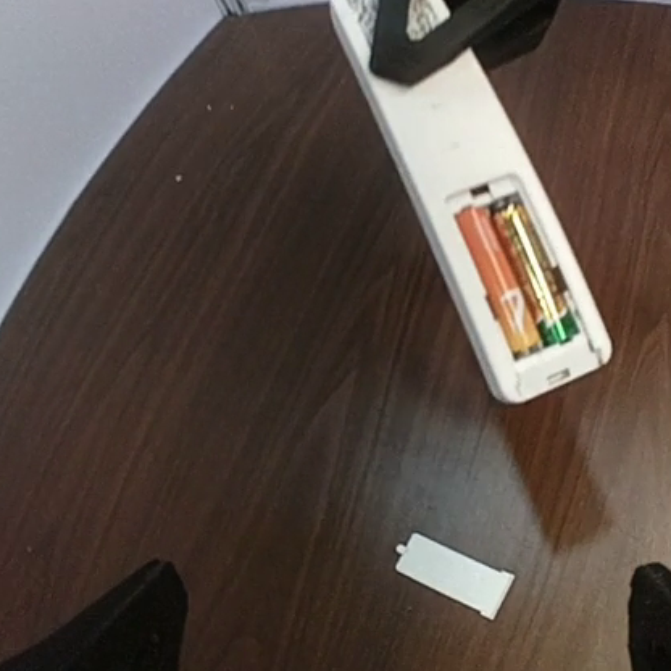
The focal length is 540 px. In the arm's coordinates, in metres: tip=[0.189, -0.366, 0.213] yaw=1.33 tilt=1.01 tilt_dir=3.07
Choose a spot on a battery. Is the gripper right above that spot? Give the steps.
Battery: at (505, 295)
Going straight down, the gripper lands at: (500, 614)
Gap right in the image ≈ 0.023 m
Gap up in the image ≈ 0.080 m
Image right, in the arm's axes = (cos(yaw), sin(yaw)) = (cos(1.33), sin(1.33)) = (0.238, 0.971)
Image up, in the arm's axes = (-sin(yaw), cos(yaw)) = (-0.971, 0.238)
Move = gap right × image right + gap up × image up = 0.023 × (0.238, 0.971) + 0.080 × (-0.971, 0.238) = (-0.072, 0.041) m
Target = tip + move = (0.189, -0.366) + (-0.072, 0.041) = (0.117, -0.325) m
Distance to move = √((-0.072)² + 0.041²) = 0.083 m
Lined up (within 0.02 m)? 0.083 ≥ 0.02, so no
